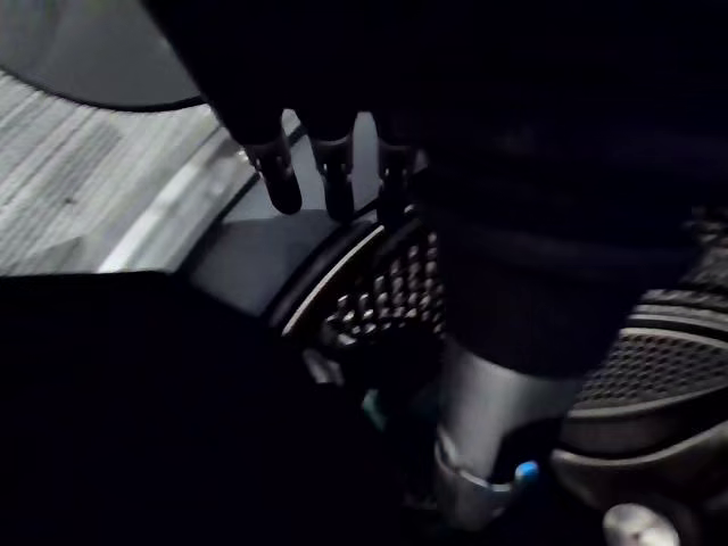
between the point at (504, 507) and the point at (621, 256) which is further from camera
the point at (504, 507)
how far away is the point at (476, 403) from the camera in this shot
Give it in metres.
0.064 m
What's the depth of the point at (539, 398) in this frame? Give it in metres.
0.060 m
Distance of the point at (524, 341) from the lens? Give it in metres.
0.055 m
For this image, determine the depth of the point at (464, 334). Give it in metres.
0.060 m
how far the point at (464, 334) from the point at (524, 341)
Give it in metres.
0.010 m
